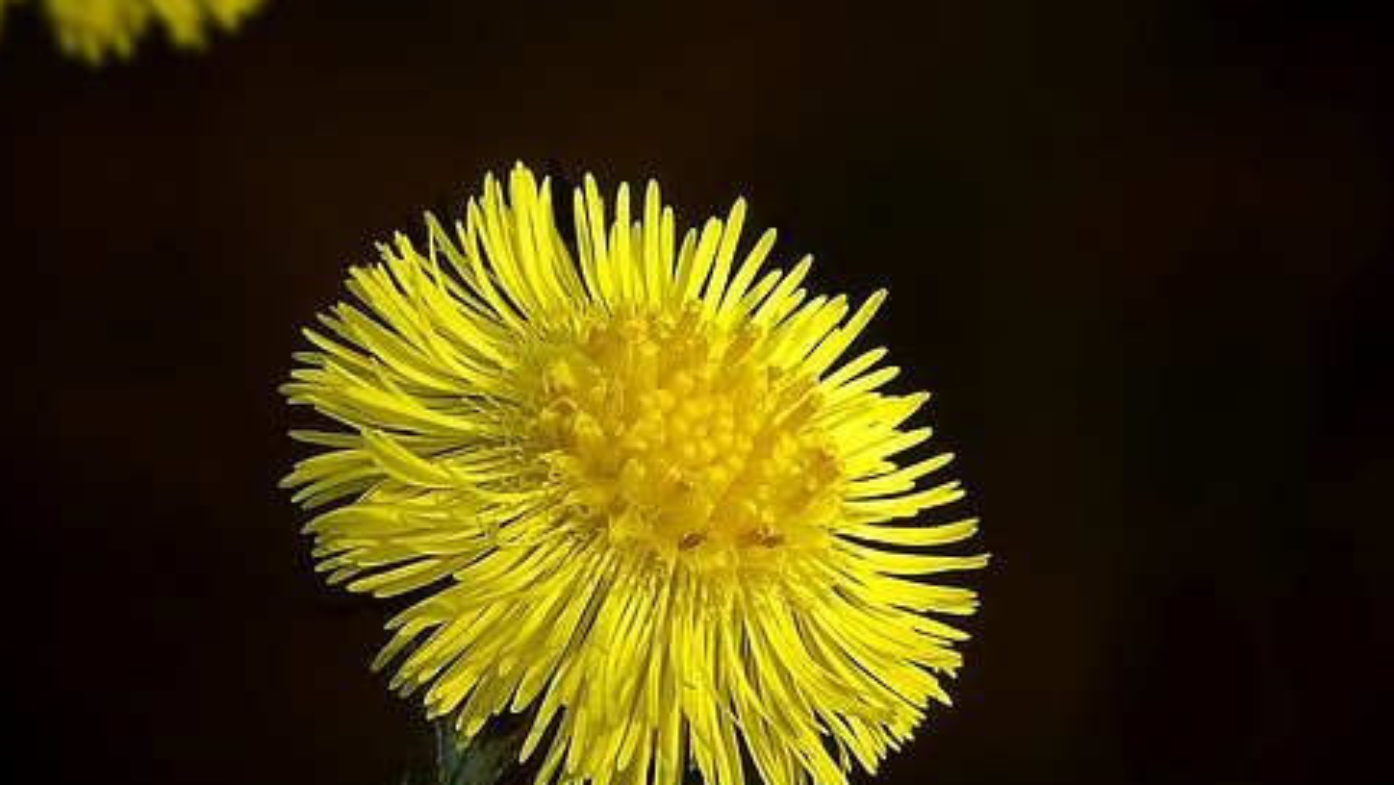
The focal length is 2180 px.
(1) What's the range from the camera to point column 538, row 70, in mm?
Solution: 102 millimeters
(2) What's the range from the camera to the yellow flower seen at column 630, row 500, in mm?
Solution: 73 millimeters
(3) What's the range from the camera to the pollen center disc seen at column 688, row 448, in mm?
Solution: 72 millimeters
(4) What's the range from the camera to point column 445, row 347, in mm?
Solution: 75 millimeters
